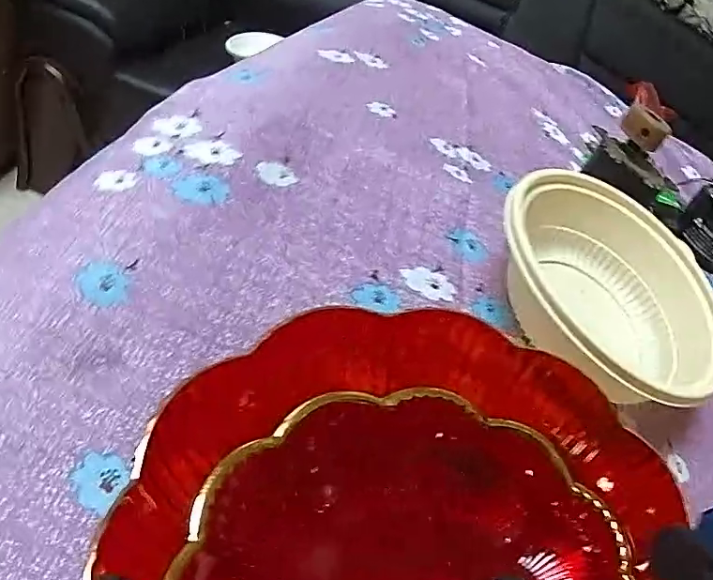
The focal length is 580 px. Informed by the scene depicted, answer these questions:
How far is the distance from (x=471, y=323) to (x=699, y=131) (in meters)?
1.498

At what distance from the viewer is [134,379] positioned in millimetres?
187

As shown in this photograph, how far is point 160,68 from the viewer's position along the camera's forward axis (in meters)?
1.076

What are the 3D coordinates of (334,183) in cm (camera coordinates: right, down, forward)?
(-1.1, -5.8, 30.7)

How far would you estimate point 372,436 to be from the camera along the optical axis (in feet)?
0.568

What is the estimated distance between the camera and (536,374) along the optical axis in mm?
197

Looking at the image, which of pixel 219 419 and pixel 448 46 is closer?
pixel 219 419

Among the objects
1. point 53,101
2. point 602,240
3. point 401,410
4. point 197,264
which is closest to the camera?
point 401,410

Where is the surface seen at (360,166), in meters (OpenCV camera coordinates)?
(0.003, -0.071, 0.327)

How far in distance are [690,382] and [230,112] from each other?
0.287 meters

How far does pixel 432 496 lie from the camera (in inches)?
7.05

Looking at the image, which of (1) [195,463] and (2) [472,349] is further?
(2) [472,349]

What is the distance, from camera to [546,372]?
19.8 cm

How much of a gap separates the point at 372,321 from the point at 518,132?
334 millimetres

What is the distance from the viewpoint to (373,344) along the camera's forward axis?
0.183m

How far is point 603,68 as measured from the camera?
1310mm

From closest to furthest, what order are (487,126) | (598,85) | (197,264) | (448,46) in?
(197,264) < (487,126) < (448,46) < (598,85)

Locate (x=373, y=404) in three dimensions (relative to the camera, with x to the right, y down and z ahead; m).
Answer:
(0.005, 0.035, 0.173)

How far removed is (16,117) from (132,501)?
4.680ft

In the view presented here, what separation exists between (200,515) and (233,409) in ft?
0.102

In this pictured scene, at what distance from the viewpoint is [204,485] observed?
0.136 metres

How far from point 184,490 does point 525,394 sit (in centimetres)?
12.2

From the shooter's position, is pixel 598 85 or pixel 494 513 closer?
pixel 494 513
